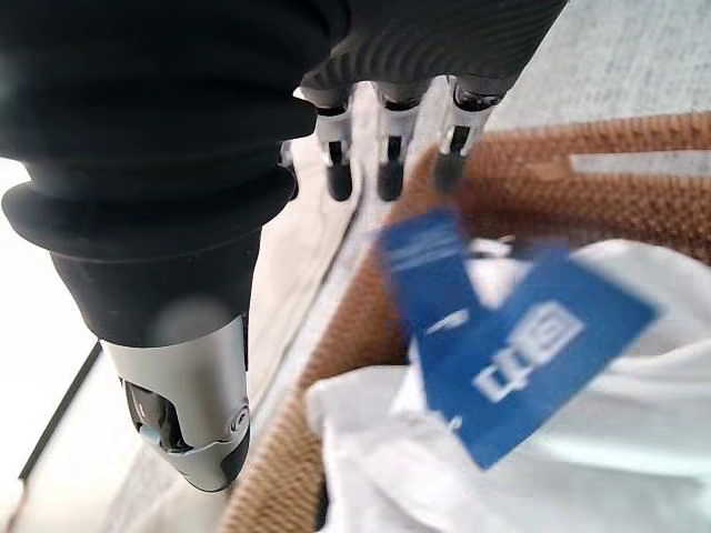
Query: Can you tell how much farther the camera is from the point at (258, 363) than from the point at (223, 200) in millimeters? Number only.
Result: 676
Query: Find the distance between the point at (58, 478) and the point at (499, 24). In millimeters, please. Number only.
Result: 1549
Query: Kindly provide the distance between the point at (153, 78) and the point at (239, 401). In millimeters, please. Number only.
Result: 80
Query: The point at (153, 78) vs the point at (58, 478): is the first one nearer the camera? Return a boolean.
Result: True
Query: The point at (499, 24) is how far from the camera in millimeters? Number only.
Result: 80
Query: The point at (32, 470) or the point at (239, 401), farther from camera?
Result: point at (32, 470)
Query: How long would a straight line from the point at (258, 363) to the point at (223, 200) be in millimeters? Number only.
Result: 717
